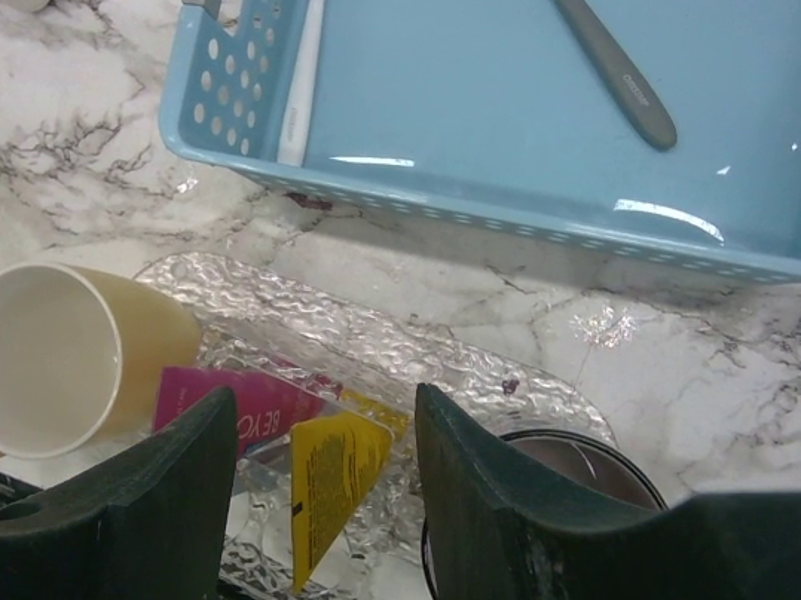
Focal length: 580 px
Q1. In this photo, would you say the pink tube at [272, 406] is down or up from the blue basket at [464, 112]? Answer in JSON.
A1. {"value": "down"}

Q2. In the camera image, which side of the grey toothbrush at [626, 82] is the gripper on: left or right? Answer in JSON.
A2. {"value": "left"}

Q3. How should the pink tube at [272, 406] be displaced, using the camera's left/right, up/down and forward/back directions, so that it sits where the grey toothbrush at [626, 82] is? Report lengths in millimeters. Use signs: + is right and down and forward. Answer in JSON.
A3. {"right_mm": 163, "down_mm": -149, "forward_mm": 43}

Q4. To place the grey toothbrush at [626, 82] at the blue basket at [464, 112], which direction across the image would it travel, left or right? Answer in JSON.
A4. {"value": "left"}

